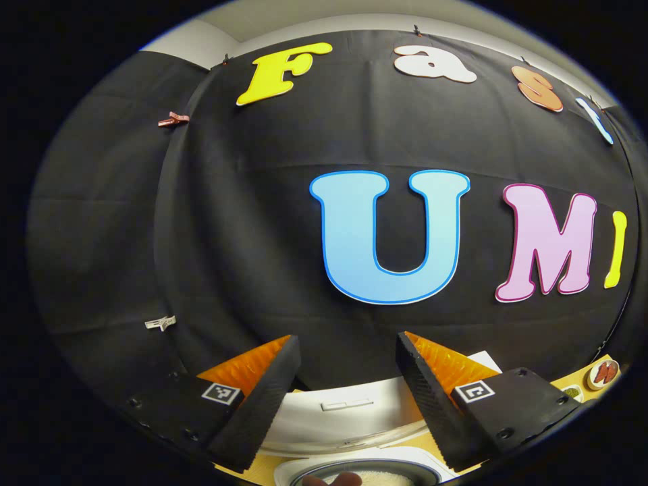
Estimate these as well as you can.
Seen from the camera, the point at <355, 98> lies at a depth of 40.4 centimetres.
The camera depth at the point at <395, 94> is 38.0 centimetres.
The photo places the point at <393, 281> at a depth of 40.6 centimetres.
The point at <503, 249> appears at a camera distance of 33.7 centimetres.
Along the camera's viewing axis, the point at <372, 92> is 39.3 centimetres out.
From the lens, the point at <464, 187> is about 35.7 centimetres away.
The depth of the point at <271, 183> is 46.4 centimetres.
